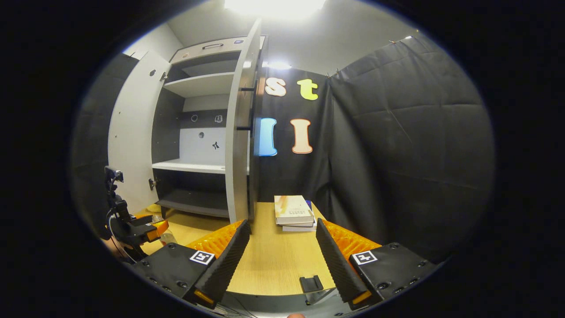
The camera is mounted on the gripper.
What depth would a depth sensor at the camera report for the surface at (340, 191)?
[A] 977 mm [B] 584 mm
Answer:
A
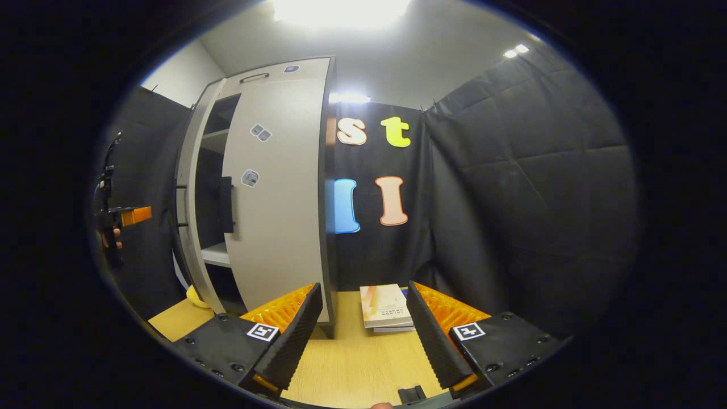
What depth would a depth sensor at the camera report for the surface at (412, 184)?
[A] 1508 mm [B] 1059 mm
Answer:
B
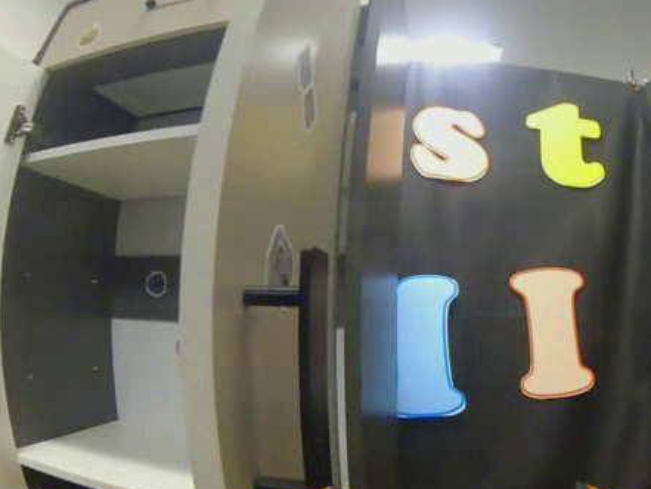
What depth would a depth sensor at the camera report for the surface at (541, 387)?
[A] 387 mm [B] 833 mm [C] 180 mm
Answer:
B
